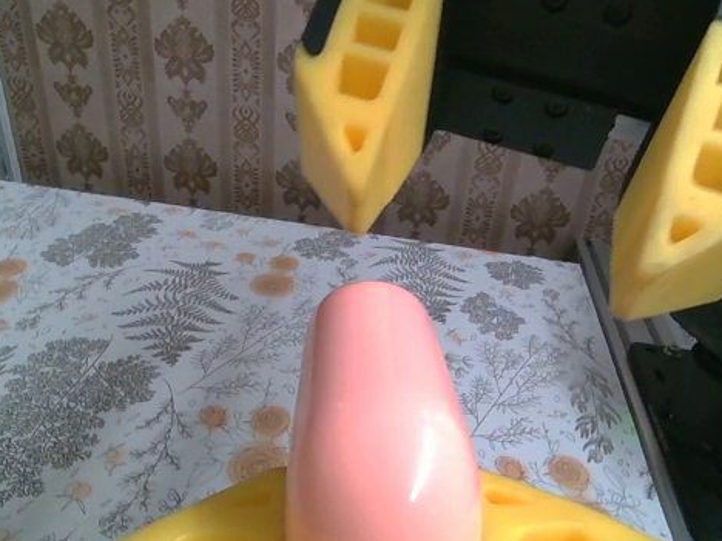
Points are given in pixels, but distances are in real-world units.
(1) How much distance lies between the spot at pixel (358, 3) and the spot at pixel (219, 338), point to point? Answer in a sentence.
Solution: The distance of the spot at pixel (358, 3) from the spot at pixel (219, 338) is about 15.3 in.
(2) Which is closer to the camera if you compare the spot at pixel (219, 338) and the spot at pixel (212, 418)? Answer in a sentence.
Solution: From the camera's viewpoint, the closer of the spot at pixel (219, 338) and the spot at pixel (212, 418) is the spot at pixel (212, 418).
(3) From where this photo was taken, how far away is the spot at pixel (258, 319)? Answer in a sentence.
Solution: The depth of the spot at pixel (258, 319) is 20.2 in.
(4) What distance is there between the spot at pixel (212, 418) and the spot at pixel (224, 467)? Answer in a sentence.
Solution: A straight line from the spot at pixel (212, 418) to the spot at pixel (224, 467) would be 1.8 in long.
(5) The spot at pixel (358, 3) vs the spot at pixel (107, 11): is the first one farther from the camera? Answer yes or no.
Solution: No
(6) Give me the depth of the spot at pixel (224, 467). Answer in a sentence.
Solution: The spot at pixel (224, 467) lies at roughly 14.7 in from the camera.
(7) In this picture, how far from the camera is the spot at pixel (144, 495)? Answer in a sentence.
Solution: Measured from the camera, the spot at pixel (144, 495) is 13.8 in away.
